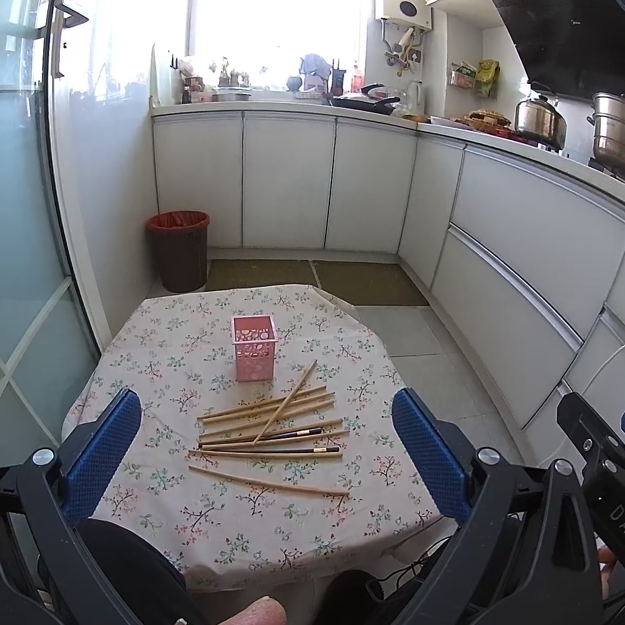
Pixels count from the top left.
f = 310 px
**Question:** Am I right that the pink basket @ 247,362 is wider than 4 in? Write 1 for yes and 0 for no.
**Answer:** 0

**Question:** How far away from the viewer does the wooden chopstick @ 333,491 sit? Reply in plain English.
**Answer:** The wooden chopstick @ 333,491 has a depth from the camera of 15.0 in.

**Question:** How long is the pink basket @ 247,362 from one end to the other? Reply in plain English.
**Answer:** From one end to the other, the pink basket @ 247,362 is roughly 4.7 in.

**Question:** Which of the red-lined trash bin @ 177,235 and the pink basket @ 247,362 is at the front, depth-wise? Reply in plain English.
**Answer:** Looking at the red-lined trash bin @ 177,235 and the pink basket @ 247,362, the camera sits closer to the pink basket.

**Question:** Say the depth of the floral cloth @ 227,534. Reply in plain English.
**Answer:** As far as I can tell, the floral cloth @ 227,534 is 12.9 in from the camera.

